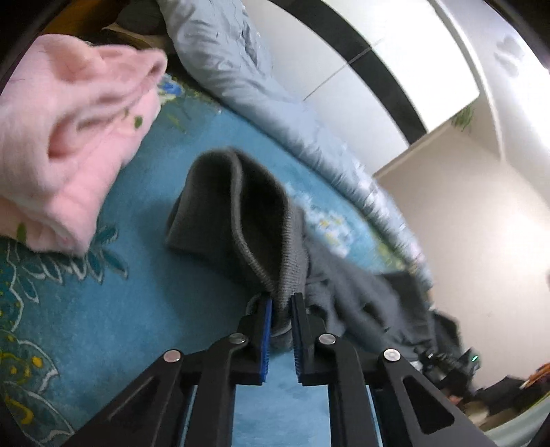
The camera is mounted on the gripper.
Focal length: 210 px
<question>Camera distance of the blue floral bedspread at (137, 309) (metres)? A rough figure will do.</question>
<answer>0.11</answer>
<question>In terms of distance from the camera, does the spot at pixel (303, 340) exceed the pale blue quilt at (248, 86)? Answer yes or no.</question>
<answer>no</answer>
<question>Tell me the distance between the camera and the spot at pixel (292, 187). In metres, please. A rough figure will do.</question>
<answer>0.41</answer>
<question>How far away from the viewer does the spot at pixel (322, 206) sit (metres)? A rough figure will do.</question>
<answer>0.47</answer>
